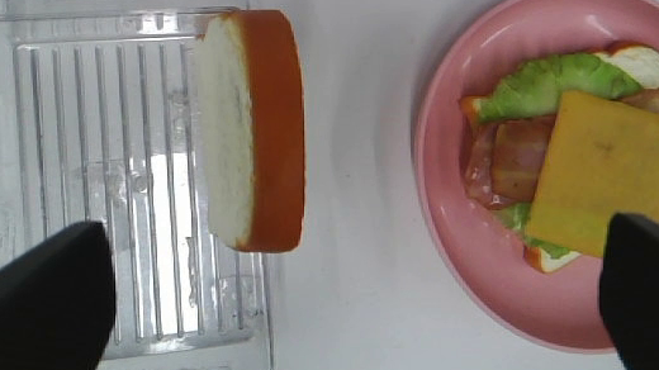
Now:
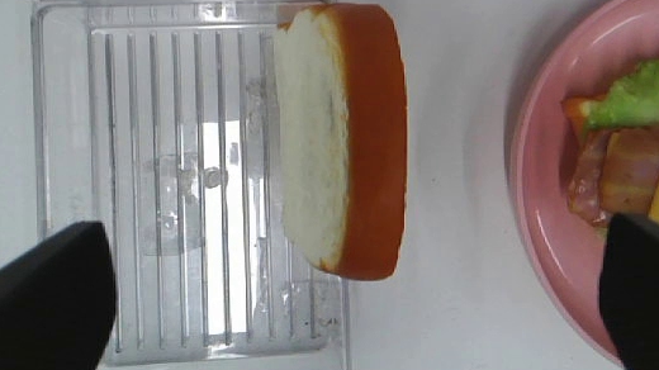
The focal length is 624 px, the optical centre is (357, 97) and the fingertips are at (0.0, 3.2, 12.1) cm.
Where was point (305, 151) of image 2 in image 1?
[220, 145]
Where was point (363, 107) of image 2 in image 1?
[263, 96]
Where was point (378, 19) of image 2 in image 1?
[276, 21]
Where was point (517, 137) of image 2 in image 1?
[418, 133]
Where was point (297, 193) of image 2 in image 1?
[216, 186]
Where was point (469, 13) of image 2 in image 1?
[374, 21]
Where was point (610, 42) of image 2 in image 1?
[497, 45]
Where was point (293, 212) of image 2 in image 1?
[214, 205]
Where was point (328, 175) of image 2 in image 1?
[239, 161]
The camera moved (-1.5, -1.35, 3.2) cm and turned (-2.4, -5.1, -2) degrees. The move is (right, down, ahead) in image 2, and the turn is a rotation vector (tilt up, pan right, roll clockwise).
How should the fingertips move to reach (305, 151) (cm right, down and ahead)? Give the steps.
Match in image 1: (220, 145)
Lens distortion: small
With the camera's turn undone = (220, 145) rotated by (2.4, 5.1, 2) degrees = (276, 114)
Shift in y = 114 - 151 = -37 px
Pixels from centre = 114 - 97 = 17 px
Depth = (focal length * move down - pixels from centre * move ahead) / shift = (624 * (-1.35) - 17 * 3.2) / (-37) = (-842.4 - 54.4) / (-37) = -896.8 / (-37) = 24.2 cm
Right of the camera = (x - centre x) * depth / focal length = (305 - 357) * 24.2 / 624 = -2.0 cm
Down from the camera = (y - centre y) * depth / focal length = (151 - 97) * 24.2 / 624 = 2.1 cm
From the fingertips = (right, down, depth) - fingertips = (-2.0, 2.1, 24.2) - (0.0, 3.2, 12.1) = (-2.0, -1.1, 12.1) cm
Between the fingers? no
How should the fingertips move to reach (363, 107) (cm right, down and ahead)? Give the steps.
Match in image 1: (263, 96)
Lens distortion: small
With the camera's turn undone = (263, 96) rotated by (2.4, 5.1, 2) degrees = (320, 68)
Shift in x = 320 - 363 = -43 px
Pixels from centre = 320 - 357 = -37 px
Depth = (focal length * move right - pixels from centre * move ahead) / shift = (624 * (-1.5) - (-37) * 3.2) / (-43) = (-936 - (-118.4)) / (-43) = -817.6 / (-43) = 19.0 cm
Right of the camera = (x - centre x) * depth / focal length = (363 - 357) * 19.0 / 624 = 0.2 cm
Down from the camera = (y - centre y) * depth / focal length = (107 - 97) * 19.0 / 624 = 0.3 cm
From the fingertips = (right, down, depth) - fingertips = (0.2, 0.3, 19.0) - (0.0, 3.2, 12.1) = (0.2, -2.9, 6.9) cm
Between the fingers? no
